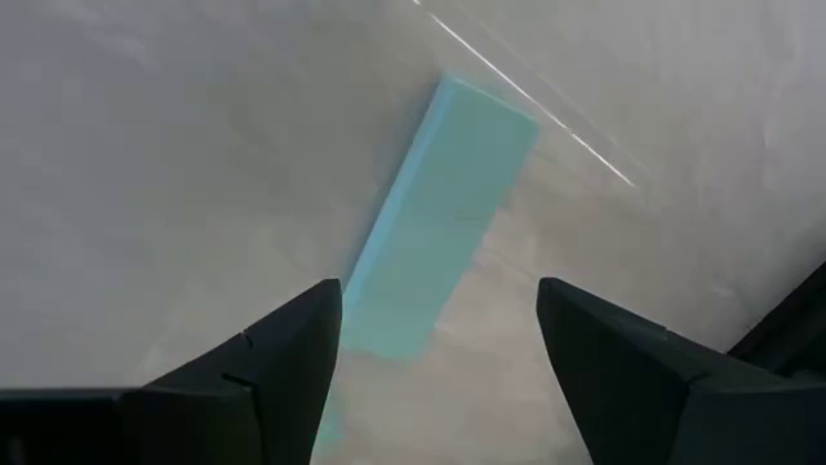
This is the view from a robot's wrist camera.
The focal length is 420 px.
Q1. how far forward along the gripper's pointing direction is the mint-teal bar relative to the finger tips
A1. 41 mm

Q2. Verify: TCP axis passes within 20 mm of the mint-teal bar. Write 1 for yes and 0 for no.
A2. 1

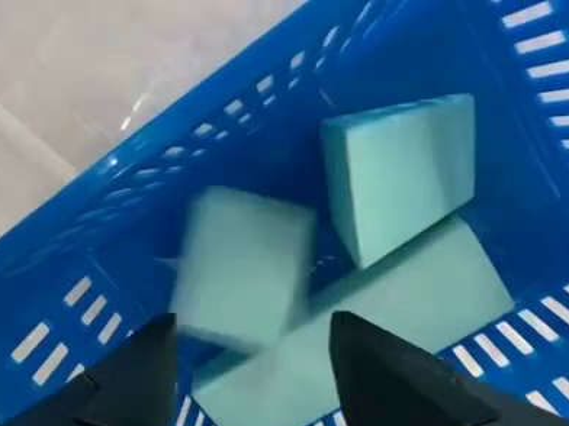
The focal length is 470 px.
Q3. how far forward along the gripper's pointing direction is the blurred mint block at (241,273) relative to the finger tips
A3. 23 mm

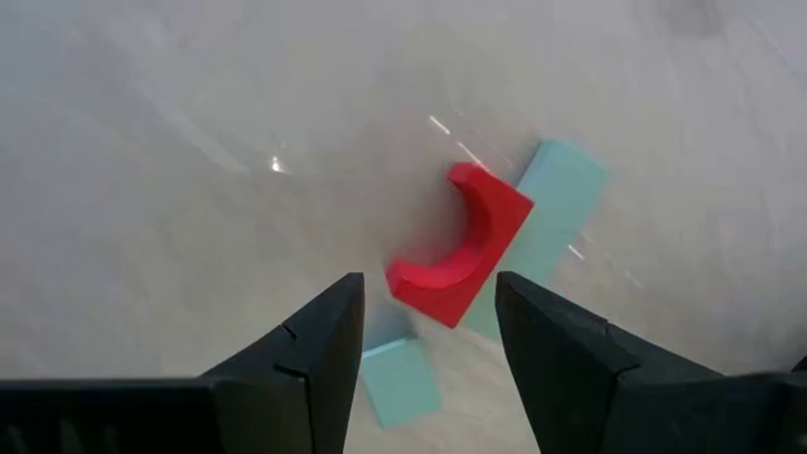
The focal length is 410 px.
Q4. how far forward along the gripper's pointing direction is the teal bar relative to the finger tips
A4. 85 mm

